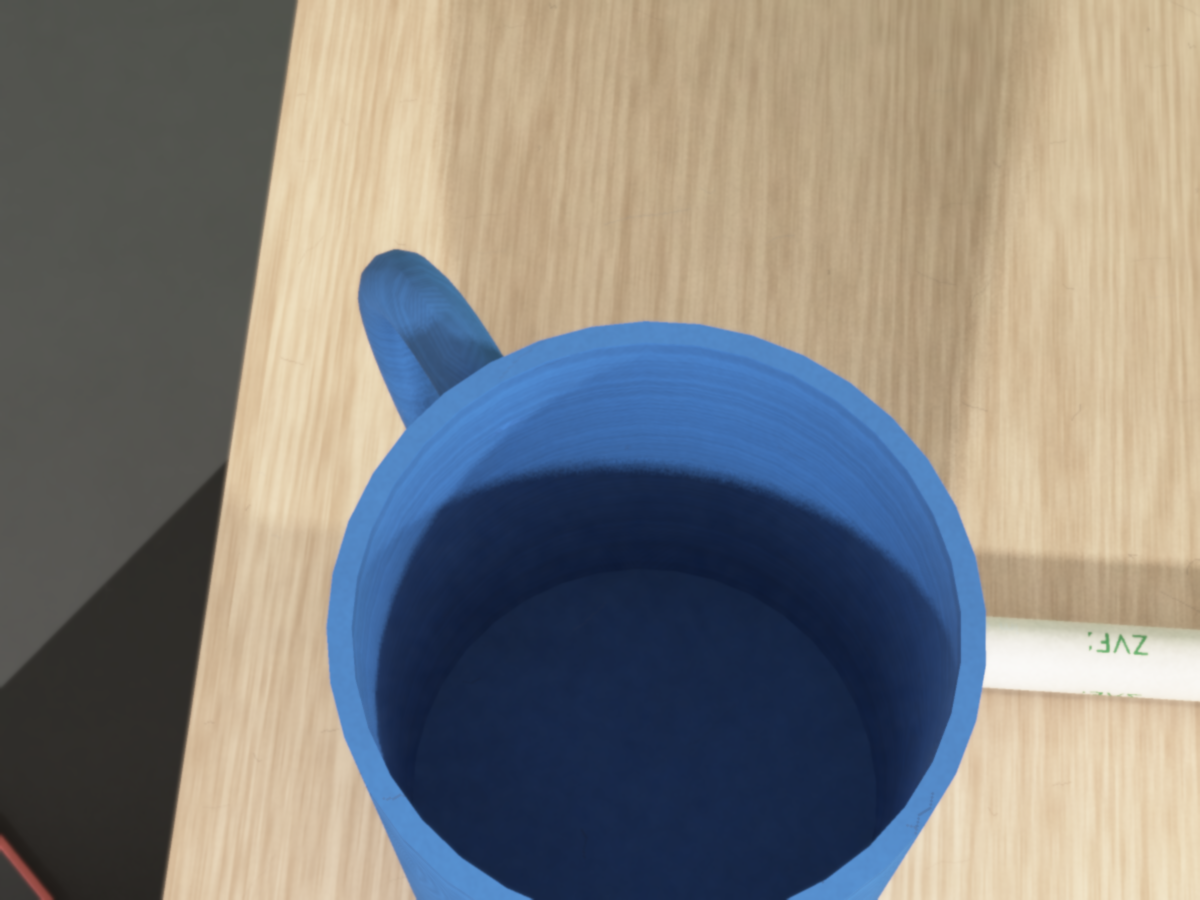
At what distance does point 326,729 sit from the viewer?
0.35 meters

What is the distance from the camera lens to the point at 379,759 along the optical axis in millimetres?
251

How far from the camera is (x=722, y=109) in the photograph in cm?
38.8

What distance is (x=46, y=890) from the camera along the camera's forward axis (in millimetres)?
587

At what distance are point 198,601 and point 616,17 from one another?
28.2 centimetres

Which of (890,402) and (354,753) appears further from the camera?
(890,402)

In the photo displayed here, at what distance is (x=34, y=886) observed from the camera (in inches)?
22.92

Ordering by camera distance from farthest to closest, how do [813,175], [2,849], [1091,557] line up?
[2,849]
[813,175]
[1091,557]

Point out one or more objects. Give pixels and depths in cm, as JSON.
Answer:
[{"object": "mug", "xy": [644, 614], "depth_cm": 34.8}]

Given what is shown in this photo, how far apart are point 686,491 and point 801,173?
89 millimetres

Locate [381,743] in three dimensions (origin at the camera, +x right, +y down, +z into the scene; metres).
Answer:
(-0.029, 0.039, 0.284)

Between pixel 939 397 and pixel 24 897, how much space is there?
32.8cm

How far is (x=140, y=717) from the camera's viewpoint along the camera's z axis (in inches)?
23.93

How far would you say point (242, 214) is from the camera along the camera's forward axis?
0.67 metres

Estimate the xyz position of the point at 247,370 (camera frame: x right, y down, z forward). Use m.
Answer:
(-0.060, -0.014, 0.369)

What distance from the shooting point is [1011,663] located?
339 mm

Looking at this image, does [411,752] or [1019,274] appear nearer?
[411,752]

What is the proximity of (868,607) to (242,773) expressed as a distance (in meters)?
0.10
